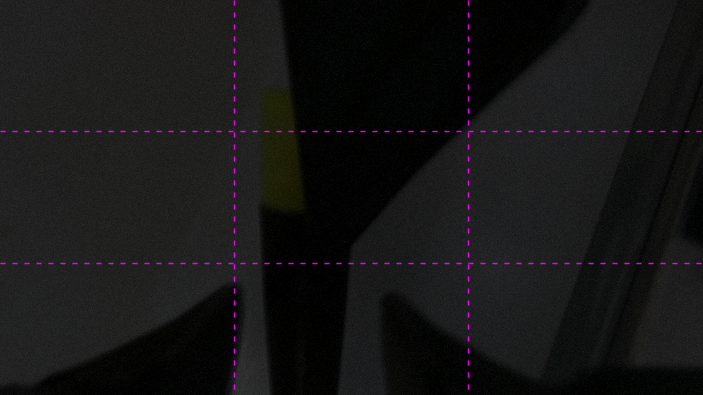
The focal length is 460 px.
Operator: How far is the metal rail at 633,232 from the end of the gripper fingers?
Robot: Approx. 0.314 m
